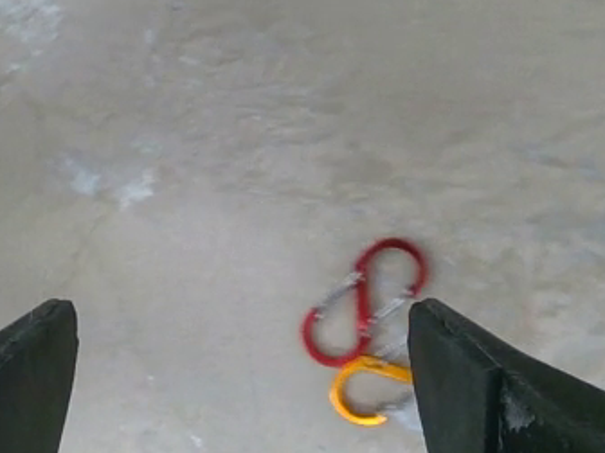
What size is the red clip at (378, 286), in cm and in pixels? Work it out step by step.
Actual size ≈ 5.1 cm
Edge pixels: (313, 358), (415, 246)
Size in pixels = √((415 − 313)² + (358 − 246)²) = 151 px
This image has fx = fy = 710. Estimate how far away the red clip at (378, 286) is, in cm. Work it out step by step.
Depth = focal length × actual size ÷ size in pixels = 710 × 5.1 ÷ 151 = 24.0 cm
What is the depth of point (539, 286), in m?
0.23
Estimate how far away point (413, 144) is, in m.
0.23
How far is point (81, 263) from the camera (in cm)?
26.5
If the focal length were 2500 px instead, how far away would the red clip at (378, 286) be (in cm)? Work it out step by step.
Depth = focal length × actual size ÷ size in pixels = 2500 × 5.1 ÷ 151 = 84.4 cm
